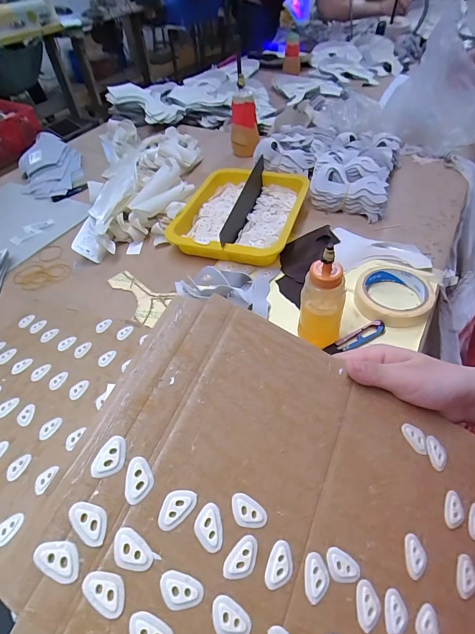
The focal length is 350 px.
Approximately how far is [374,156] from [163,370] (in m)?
0.601

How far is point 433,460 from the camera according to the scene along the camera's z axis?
0.917ft

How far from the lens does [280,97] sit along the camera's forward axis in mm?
1269

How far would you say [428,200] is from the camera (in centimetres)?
63.9

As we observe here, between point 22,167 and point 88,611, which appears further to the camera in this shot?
point 22,167

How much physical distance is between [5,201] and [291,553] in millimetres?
874

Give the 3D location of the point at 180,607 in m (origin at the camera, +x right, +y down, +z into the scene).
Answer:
(-0.033, 0.165, 0.197)

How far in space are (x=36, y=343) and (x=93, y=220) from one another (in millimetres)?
243

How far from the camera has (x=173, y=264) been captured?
56.9 cm

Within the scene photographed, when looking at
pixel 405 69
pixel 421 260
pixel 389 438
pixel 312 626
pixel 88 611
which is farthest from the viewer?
pixel 405 69

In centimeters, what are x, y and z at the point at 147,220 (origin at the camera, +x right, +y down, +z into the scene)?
(-15.9, -17.0, 61.1)

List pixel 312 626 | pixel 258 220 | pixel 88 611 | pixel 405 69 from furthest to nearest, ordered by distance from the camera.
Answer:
pixel 405 69 → pixel 258 220 → pixel 312 626 → pixel 88 611

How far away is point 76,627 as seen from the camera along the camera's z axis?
0.184 m

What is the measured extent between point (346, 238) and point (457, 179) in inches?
12.36

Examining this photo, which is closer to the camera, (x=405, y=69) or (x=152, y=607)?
(x=152, y=607)

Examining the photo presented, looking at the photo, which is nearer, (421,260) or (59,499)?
(59,499)

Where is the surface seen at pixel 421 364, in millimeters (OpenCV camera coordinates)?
(151, 39, 286)

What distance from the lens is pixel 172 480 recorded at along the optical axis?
22.3 centimetres

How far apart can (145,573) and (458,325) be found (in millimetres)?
721

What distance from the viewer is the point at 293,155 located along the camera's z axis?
723 millimetres

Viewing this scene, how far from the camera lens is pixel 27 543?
0.194 meters

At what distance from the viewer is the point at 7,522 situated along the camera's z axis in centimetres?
30.6
